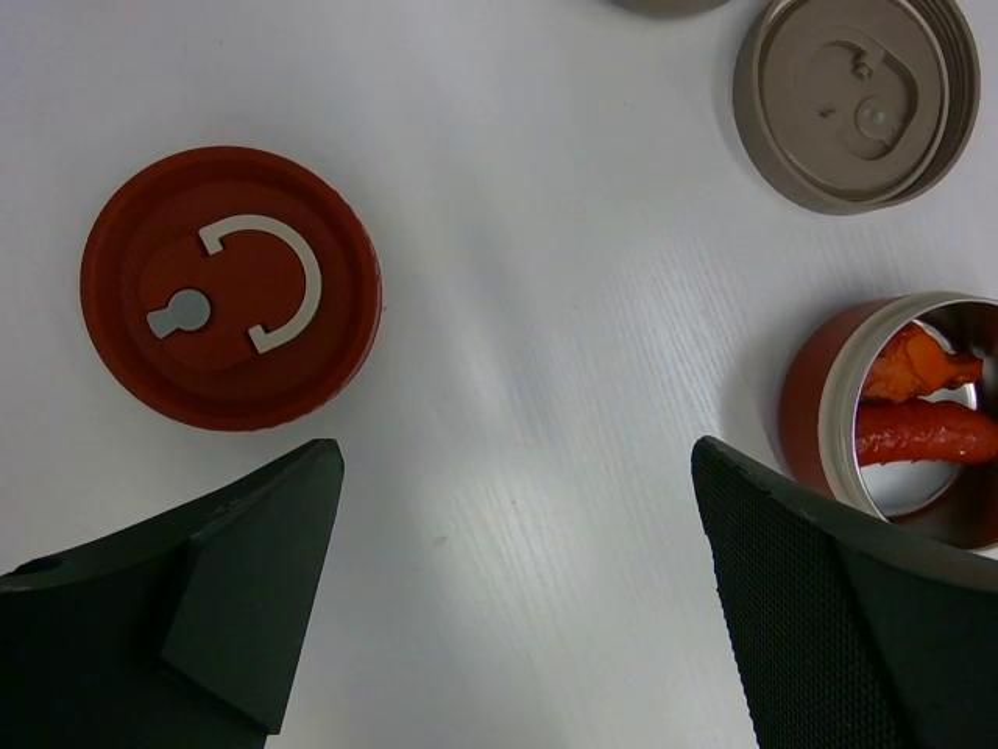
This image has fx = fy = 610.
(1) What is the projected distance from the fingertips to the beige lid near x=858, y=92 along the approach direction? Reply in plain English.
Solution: Close to 21.3 cm.
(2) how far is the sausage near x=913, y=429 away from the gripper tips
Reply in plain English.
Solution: Close to 21.6 cm.
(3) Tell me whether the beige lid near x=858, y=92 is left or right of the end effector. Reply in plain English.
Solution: Confirmed: right.
